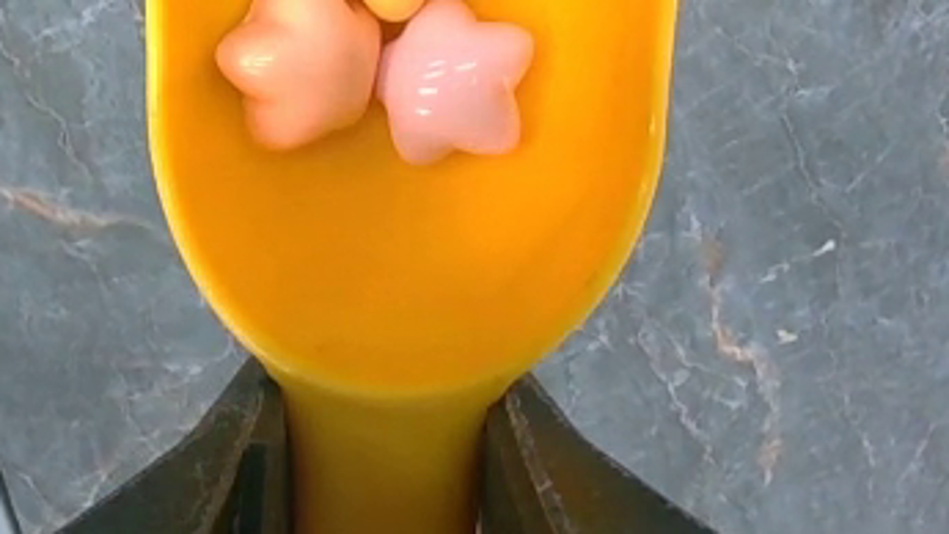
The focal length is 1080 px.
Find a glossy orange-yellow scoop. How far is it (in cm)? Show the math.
Location: (394, 290)
Opposite edges: (171, 220), (642, 220)
Size in the image = 642 - 171 = 471 px
Real size ≈ 5.3 cm
Depth = focal length * real size / size in the image = 1080 * 5.3 / 471 = 12.2 cm
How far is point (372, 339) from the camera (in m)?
0.122
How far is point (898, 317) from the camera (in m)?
0.452
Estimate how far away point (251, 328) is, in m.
0.121
